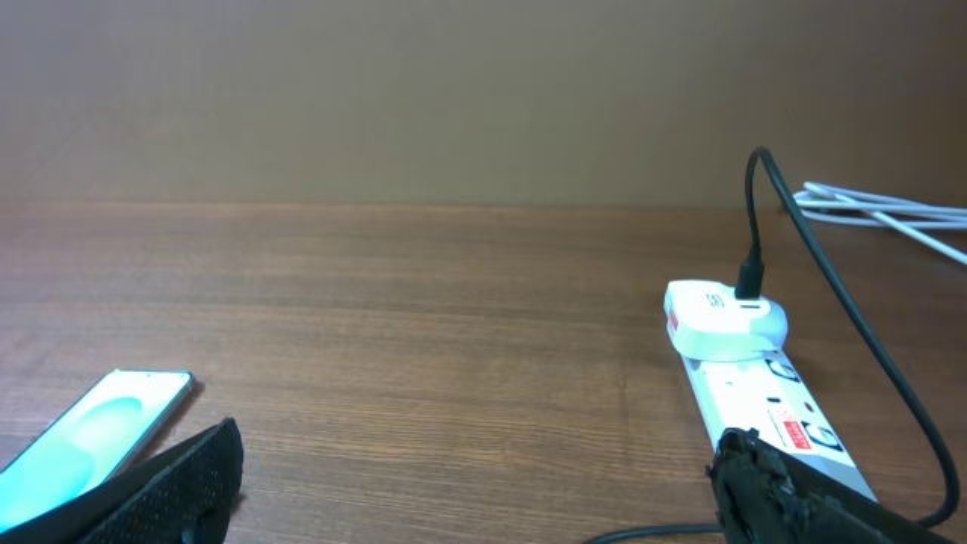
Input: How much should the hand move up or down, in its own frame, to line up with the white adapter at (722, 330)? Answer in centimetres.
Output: You'd move 9.4 cm down.
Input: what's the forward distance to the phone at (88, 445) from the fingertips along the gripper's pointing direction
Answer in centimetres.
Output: I'd say 15.2 cm.
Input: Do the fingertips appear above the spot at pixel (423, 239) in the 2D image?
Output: No.
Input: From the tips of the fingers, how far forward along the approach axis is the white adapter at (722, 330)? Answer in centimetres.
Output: I'd say 20.0 cm.
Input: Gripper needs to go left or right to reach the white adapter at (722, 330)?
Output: That's right.
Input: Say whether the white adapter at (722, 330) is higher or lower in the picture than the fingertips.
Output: The white adapter at (722, 330) is higher in the picture.
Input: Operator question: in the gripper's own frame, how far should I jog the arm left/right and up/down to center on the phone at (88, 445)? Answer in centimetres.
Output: Shift 23.9 cm left and 14.9 cm down.
